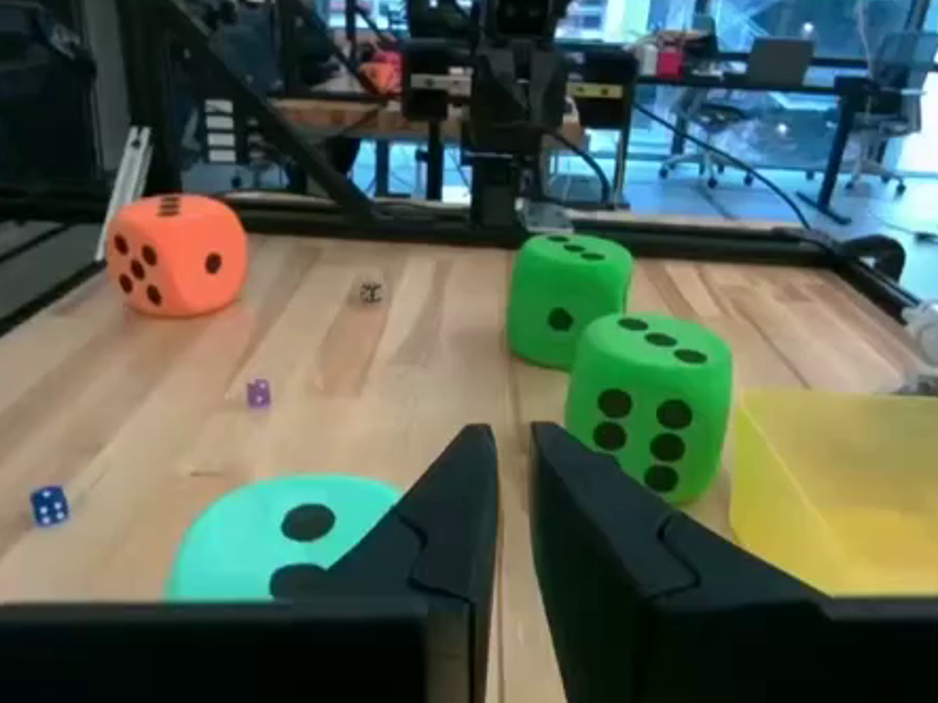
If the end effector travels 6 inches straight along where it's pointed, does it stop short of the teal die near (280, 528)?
No
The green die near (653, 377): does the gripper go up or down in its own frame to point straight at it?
down
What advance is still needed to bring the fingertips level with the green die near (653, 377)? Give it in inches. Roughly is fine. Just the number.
8
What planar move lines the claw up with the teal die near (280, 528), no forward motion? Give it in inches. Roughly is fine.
left by 3; down by 3
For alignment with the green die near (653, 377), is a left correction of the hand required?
No
